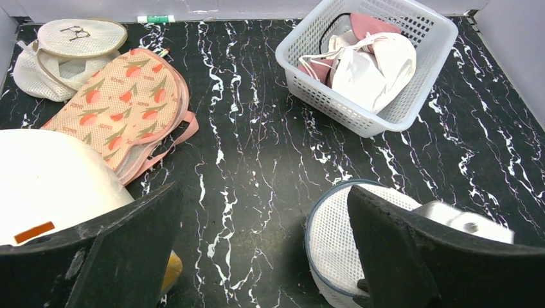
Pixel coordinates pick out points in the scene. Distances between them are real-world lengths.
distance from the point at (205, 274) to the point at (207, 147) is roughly 8 inches
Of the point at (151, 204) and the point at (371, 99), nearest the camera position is the point at (151, 204).
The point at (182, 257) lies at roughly 16 inches from the camera.
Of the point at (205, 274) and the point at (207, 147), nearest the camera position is the point at (205, 274).
